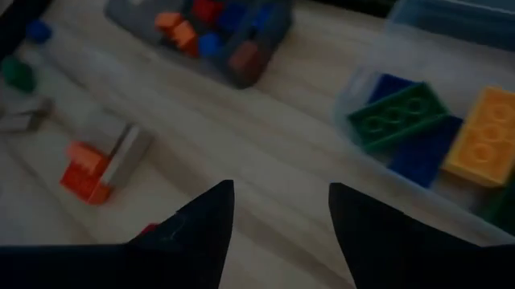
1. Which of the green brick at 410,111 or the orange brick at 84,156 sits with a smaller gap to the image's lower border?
The orange brick.
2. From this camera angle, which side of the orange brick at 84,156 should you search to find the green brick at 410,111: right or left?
Right.
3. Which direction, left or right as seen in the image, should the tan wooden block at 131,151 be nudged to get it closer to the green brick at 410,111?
Right.
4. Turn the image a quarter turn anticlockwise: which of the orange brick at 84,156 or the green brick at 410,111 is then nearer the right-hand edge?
The orange brick.
